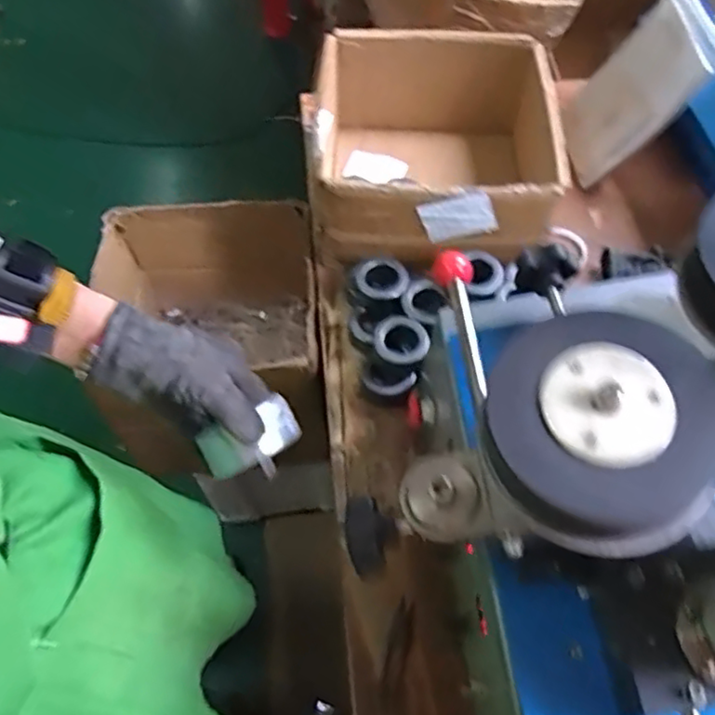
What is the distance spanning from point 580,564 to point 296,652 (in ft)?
2.788

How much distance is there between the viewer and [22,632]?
1.136 ft

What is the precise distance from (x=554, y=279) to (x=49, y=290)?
0.427 metres

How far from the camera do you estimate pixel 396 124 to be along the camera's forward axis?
1.046 m

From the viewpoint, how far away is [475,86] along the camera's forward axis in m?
0.952

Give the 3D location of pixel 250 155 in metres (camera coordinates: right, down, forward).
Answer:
(-0.346, -0.673, 2.149)

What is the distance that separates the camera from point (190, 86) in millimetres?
2246

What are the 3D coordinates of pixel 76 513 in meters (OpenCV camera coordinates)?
(-0.178, 0.100, 0.429)

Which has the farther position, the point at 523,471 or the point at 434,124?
the point at 434,124

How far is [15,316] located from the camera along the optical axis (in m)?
0.397

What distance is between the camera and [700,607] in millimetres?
412

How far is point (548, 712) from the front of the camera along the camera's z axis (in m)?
0.468

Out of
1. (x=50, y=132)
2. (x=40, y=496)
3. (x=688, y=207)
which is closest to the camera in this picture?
(x=40, y=496)

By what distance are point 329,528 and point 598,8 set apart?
1.272 meters

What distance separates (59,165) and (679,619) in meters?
2.205

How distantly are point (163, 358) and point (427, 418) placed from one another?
0.351 metres

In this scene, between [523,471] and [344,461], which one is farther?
[344,461]

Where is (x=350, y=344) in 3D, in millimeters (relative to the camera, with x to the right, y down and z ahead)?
(-5, -18, 851)

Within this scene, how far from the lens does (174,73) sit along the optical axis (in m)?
2.299

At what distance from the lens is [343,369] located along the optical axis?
0.843 m

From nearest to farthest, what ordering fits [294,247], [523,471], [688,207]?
[523,471], [688,207], [294,247]

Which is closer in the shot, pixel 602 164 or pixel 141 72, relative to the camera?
pixel 602 164

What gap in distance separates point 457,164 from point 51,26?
1946mm
